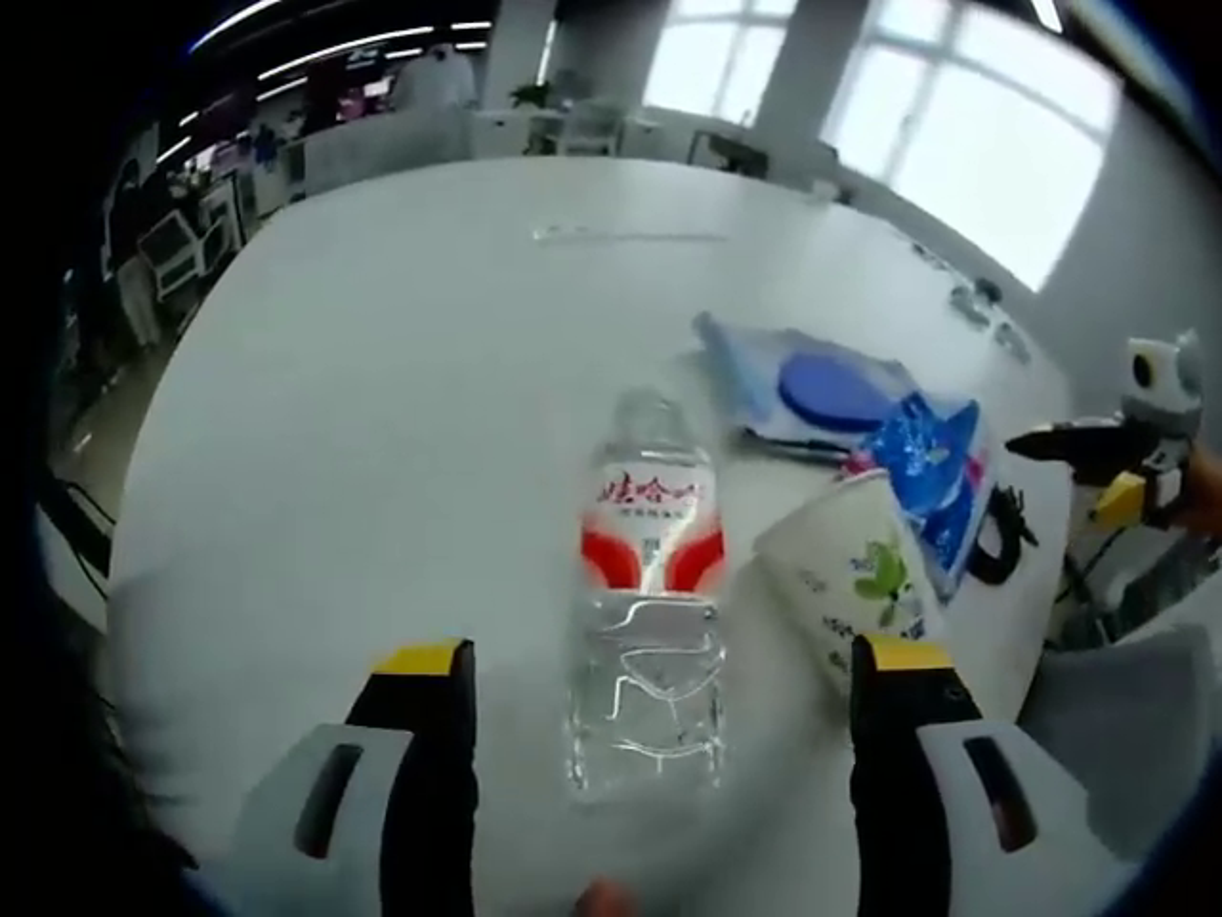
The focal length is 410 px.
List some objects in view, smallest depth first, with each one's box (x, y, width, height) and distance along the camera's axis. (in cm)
1. clear plastic water bottle: [569, 390, 157, 410]; 10.5 cm
2. white paper cup: [754, 470, 189, 227]; 13.3 cm
3. blue plastic wrapper: [848, 392, 143, 206]; 21.7 cm
4. blue white wipes package: [693, 313, 302, 287]; 25.4 cm

